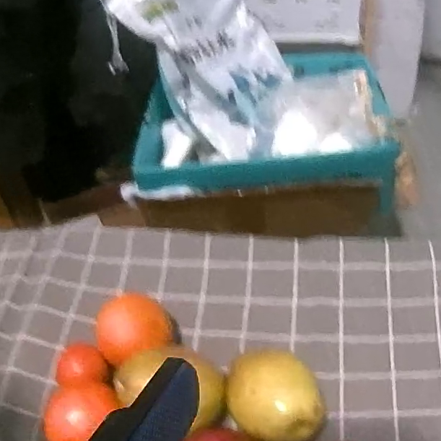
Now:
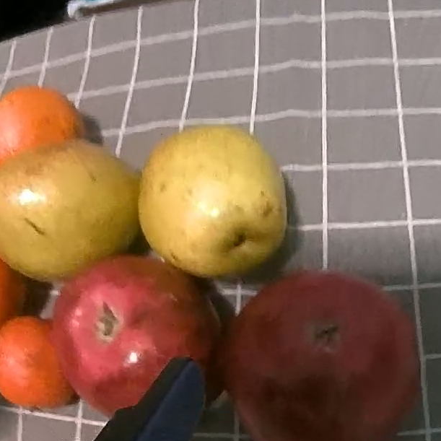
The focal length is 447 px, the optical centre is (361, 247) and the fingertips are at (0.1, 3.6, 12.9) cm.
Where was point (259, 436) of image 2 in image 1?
out of view
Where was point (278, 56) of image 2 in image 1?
[310, 293]
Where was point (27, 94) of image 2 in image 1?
[136, 301]
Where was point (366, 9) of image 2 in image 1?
[370, 260]
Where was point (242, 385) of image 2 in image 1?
out of view
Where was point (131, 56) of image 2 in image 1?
[201, 274]
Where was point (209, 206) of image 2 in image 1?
[282, 405]
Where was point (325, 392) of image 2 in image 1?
out of view
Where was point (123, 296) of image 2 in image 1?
out of view
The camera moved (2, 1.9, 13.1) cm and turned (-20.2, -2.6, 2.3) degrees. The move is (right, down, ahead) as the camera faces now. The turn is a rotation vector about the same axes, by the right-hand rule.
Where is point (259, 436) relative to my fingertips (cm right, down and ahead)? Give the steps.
Same point in image 1: out of view, so can't triangulate
Estimated depth ≈ 13.5 cm
Right of the camera ≈ -3.4 cm
Down from the camera ≈ 6.2 cm
Offset = (right, down, depth) - fingertips = (-3.4, 6.2, 13.5) - (0.1, 3.6, 12.9) = (-3.5, 2.6, 0.6) cm
Between the fingers? no
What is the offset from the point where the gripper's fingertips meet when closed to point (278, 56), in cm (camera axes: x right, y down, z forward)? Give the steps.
Same point in image 1: (310, 293)
Lens distortion: too large to triangulate
Estimated depth ≈ 23.9 cm
Right of the camera ≈ -4.8 cm
Down from the camera ≈ -11.0 cm
Offset = (right, down, depth) - fingertips = (-4.8, -11.0, 23.9) - (0.1, 3.6, 12.9) = (-4.9, -14.6, 11.0) cm
Between the fingers? no
